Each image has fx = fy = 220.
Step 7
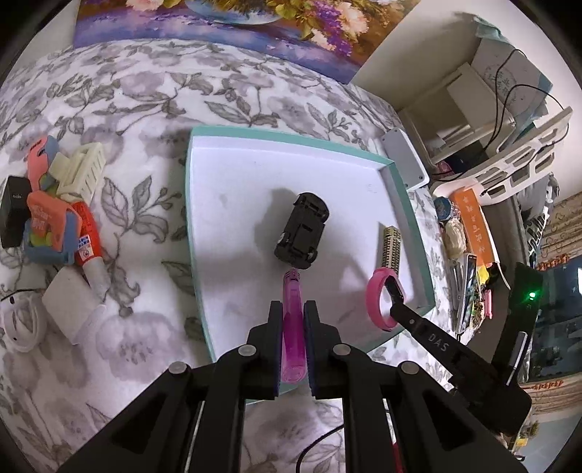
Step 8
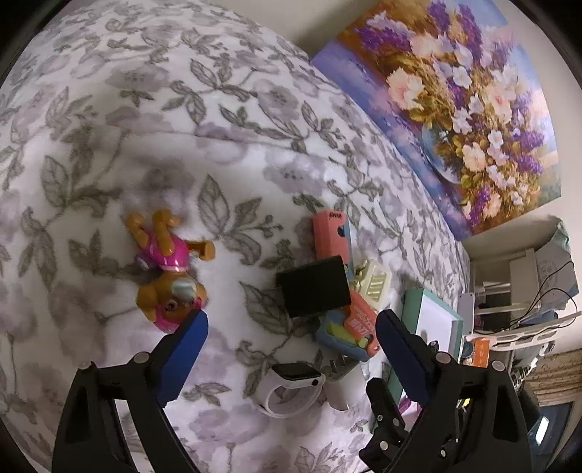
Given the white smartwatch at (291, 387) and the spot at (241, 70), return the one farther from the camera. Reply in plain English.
In this photo, of the white smartwatch at (291, 387) and the spot at (241, 70), the more distant one is the spot at (241, 70).
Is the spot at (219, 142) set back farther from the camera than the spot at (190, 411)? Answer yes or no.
Yes
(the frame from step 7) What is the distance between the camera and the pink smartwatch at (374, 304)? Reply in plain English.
The camera sees the pink smartwatch at (374, 304) at a depth of 20.0 centimeters.
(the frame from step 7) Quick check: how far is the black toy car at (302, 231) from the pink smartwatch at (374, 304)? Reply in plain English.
A straight line from the black toy car at (302, 231) to the pink smartwatch at (374, 304) would be 9.9 centimeters long.
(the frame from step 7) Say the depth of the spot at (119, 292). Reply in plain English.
The range from the camera to the spot at (119, 292) is 13.4 centimeters.
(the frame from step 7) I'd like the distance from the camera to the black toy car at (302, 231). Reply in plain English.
The scene depth at the black toy car at (302, 231) is 18.9 centimeters.
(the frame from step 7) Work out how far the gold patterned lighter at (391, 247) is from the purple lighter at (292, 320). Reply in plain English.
Straight-line distance, the gold patterned lighter at (391, 247) to the purple lighter at (292, 320): 20.0 centimeters.
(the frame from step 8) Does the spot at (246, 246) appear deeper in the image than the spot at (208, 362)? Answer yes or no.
Yes
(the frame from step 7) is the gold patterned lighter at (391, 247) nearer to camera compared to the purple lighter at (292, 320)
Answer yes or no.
No
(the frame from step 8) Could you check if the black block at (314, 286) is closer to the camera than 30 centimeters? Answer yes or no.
Yes
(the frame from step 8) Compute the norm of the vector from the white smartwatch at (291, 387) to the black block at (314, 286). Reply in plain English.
The black block at (314, 286) lies at a distance from the white smartwatch at (291, 387) of about 8.1 centimeters.
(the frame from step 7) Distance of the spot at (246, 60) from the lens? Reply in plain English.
The range from the camera to the spot at (246, 60) is 26.2 centimeters.
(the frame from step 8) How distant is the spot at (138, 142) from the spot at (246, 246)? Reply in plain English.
The 3D distance between the spot at (246, 246) and the spot at (138, 142) comes to 12.8 centimeters.
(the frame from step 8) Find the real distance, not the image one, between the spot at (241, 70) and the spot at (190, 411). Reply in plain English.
The 3D distance between the spot at (241, 70) and the spot at (190, 411) comes to 35.7 centimeters.
